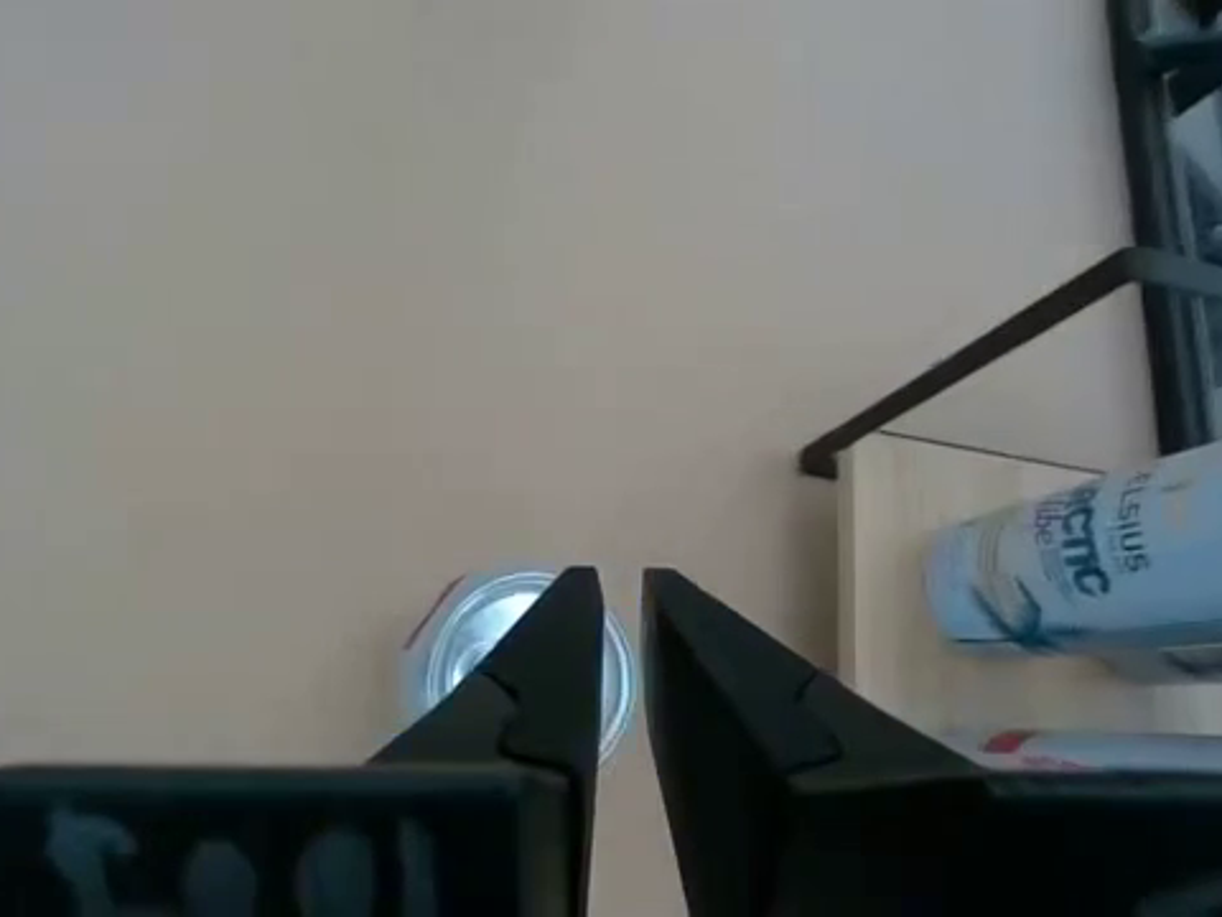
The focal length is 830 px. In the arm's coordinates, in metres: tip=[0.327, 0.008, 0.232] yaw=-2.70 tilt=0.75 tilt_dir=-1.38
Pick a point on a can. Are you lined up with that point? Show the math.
Can: pixel (1177, 559)
Spot straight below the gripper: (437, 713)
Offset right in the image ≈ 0.189 m
Offset up in the image ≈ 0.035 m
Image right, in the arm's axes = (cos(yaw), sin(yaw)) = (cos(-2.70), sin(-2.70)) = (-0.904, -0.427)
Image up, in the arm's axes = (-sin(yaw), cos(yaw)) = (0.427, -0.904)
Move = offset right * image right + offset up * image up = 0.189 * (-0.904, -0.427) + 0.035 * (0.427, -0.904) = (-0.156, -0.112) m
New position = tip + move = (0.327, 0.008) + (-0.156, -0.112) = (0.171, -0.104) m
Length of the move = sqrt((-0.156)^2 + (-0.112)^2) = 0.192 m
Lined up (within 0.02 m)? 0.192 >= 0.02, so no
